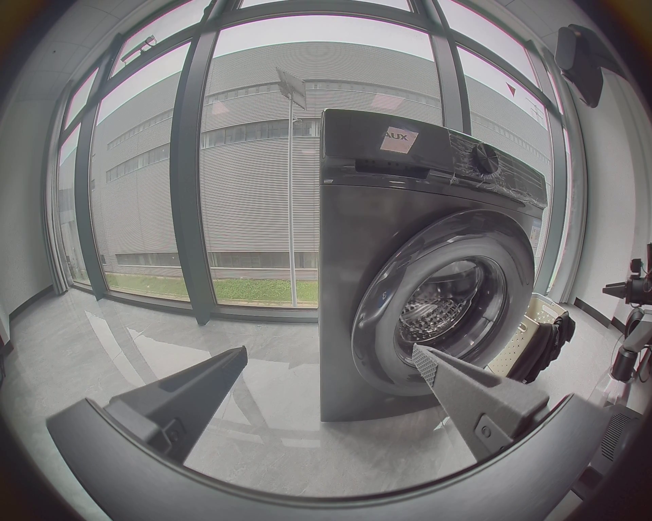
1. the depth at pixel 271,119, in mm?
727 millimetres
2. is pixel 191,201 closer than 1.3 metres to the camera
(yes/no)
yes
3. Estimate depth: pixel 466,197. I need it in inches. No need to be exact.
10 inches
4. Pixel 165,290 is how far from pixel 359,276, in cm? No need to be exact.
147 centimetres
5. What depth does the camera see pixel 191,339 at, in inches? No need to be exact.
31 inches
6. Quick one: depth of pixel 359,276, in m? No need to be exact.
0.29 metres
